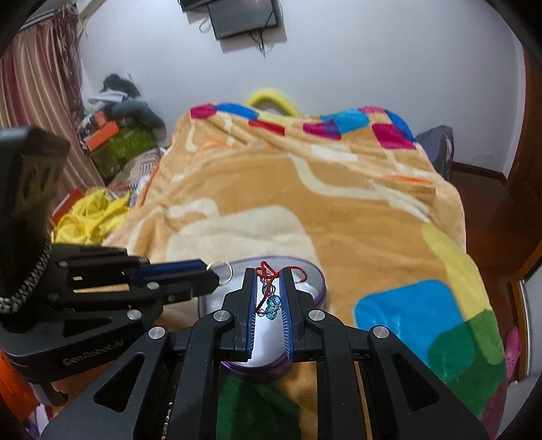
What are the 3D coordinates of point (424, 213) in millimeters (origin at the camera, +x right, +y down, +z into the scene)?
(248, -16, 252)

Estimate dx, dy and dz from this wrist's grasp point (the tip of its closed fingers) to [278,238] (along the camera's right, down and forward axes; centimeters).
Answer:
(1.5, -2.1, 9.9)

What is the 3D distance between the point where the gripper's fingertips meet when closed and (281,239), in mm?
100

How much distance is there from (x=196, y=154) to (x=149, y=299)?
46.9cm

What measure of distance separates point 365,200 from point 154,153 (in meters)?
1.05

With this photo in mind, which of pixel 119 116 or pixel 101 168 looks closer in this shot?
pixel 119 116

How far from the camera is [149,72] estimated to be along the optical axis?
1.12 meters

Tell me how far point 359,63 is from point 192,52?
3.484ft

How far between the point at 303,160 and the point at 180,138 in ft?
1.49

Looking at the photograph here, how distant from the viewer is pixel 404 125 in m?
0.46

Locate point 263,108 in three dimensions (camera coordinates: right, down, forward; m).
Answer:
(-0.004, -0.750, 1.212)

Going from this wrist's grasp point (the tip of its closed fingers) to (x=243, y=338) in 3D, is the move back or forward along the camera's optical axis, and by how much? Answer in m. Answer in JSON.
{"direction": "back", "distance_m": 0.060}

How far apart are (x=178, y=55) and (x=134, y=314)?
162.3 centimetres

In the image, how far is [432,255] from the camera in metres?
0.16

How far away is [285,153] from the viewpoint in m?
0.31

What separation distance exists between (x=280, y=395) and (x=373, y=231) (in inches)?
7.06

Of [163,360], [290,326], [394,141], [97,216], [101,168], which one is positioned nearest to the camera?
[163,360]

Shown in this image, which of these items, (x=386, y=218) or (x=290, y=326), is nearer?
(x=290, y=326)

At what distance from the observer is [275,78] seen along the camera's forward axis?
3.483ft

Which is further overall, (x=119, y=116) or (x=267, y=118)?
(x=119, y=116)

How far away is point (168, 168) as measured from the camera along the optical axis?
1.703ft

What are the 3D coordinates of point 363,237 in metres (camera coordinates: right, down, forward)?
(0.103, 0.014, 0.199)

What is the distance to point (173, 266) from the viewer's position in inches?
5.11

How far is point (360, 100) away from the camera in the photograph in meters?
1.02

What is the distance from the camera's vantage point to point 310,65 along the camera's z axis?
3.100 ft

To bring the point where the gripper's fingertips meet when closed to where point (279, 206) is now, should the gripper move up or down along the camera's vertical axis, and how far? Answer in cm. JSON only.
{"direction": "up", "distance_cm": 5.7}

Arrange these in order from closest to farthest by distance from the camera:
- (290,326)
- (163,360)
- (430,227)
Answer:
1. (163,360)
2. (290,326)
3. (430,227)
